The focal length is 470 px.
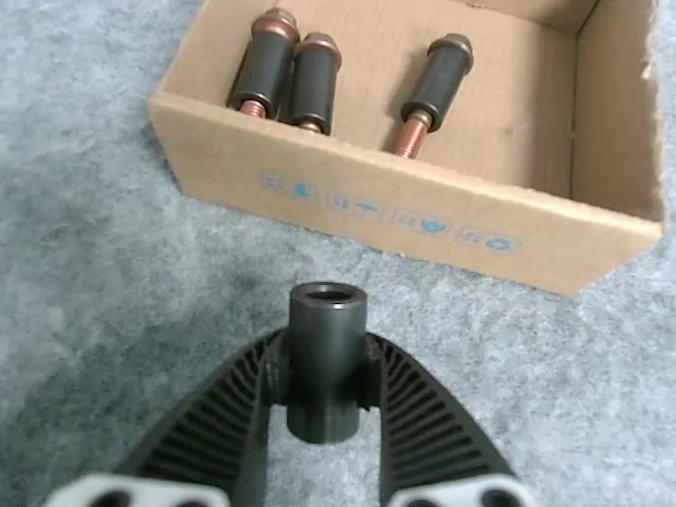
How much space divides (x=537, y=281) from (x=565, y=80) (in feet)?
0.36

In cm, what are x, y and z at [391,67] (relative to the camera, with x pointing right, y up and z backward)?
(1.8, 8.5, -21.7)

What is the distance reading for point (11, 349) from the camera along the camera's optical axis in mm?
150

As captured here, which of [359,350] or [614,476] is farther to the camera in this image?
[614,476]

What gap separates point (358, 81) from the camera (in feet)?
0.69

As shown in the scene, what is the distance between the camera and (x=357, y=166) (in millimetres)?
136

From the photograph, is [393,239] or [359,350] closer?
[359,350]

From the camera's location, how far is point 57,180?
0.578ft

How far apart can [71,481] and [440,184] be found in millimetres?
136

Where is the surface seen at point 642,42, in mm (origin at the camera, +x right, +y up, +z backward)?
(105, 76, -172)

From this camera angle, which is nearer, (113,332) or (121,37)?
(113,332)

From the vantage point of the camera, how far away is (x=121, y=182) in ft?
0.58

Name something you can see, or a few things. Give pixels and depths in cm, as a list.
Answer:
- black sleeve (329,318): 11.1 cm

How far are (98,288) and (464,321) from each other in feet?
0.41

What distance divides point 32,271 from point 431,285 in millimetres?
137

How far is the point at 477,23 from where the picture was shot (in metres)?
0.23

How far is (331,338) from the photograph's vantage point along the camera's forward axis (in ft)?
0.37

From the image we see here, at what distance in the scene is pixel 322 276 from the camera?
171 mm
